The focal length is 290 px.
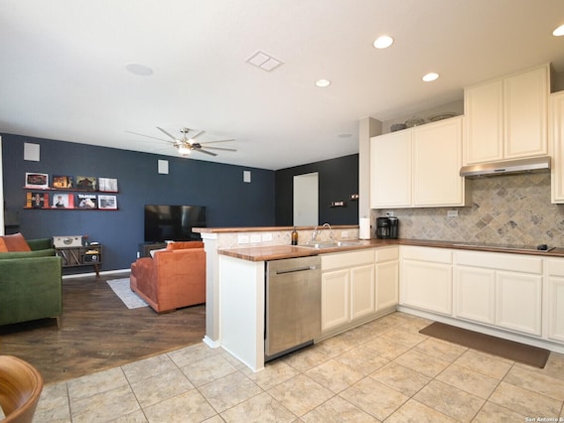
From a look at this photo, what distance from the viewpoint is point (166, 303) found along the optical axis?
373cm

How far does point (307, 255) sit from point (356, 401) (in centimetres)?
114

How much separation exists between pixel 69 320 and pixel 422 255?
4.28 m

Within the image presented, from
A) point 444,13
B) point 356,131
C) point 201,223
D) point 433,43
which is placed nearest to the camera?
point 444,13

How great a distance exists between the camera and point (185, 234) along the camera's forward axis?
277 inches

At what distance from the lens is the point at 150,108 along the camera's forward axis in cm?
396

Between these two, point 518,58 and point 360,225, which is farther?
point 360,225

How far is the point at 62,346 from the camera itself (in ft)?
9.37

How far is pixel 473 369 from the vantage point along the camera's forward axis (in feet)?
7.33

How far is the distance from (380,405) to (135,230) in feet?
20.4

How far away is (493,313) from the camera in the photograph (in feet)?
9.10

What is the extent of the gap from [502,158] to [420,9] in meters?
1.83

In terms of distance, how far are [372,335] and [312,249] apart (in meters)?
1.14

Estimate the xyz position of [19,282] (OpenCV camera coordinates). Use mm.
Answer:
(-2834, 769, 3238)

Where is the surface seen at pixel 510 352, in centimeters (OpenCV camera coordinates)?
(206, 126, 250)

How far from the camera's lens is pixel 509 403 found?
182 cm

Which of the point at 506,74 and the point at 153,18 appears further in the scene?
the point at 506,74

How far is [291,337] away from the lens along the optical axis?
98.4 inches

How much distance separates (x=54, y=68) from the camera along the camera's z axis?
9.49ft

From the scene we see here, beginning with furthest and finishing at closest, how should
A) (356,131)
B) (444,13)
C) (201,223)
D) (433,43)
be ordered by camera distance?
(201,223)
(356,131)
(433,43)
(444,13)

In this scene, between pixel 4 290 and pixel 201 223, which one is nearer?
pixel 4 290

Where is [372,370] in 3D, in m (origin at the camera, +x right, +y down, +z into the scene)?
(0.73, 1.27, 2.26)

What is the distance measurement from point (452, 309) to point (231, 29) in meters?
3.44
